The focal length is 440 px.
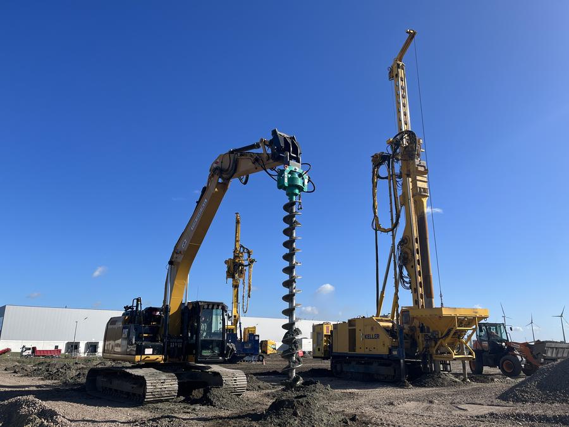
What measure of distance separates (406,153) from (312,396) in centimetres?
1525

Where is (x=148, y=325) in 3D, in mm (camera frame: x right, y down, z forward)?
(-4444, 3667, 14383)

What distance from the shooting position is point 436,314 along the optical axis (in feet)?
60.2

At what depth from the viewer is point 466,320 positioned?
60.2ft

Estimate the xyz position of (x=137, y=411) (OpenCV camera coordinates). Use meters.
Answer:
(-3.84, 5.17, 11.46)

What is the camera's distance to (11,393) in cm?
1518

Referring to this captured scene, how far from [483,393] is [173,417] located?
10283 millimetres

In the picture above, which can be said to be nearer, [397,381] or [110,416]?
[110,416]

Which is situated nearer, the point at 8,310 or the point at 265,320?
the point at 8,310

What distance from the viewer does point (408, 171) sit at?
2227 cm

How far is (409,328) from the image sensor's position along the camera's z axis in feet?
64.4

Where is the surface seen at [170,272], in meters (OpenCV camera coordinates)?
(-4.02, 2.09, 15.46)

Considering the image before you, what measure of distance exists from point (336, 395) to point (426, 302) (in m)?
7.81

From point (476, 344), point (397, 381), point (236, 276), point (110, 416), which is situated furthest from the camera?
point (236, 276)

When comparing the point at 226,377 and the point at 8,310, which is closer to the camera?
the point at 226,377

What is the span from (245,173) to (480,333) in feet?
57.5

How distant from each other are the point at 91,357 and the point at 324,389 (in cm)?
3813

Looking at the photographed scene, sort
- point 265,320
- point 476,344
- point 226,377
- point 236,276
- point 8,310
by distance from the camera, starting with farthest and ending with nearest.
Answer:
point 265,320 → point 8,310 → point 236,276 → point 476,344 → point 226,377

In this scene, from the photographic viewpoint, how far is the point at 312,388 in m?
12.9

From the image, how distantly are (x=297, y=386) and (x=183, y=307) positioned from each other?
5.93 m

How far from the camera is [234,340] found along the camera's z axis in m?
28.6

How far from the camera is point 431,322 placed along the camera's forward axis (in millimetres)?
18688

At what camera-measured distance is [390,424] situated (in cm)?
976
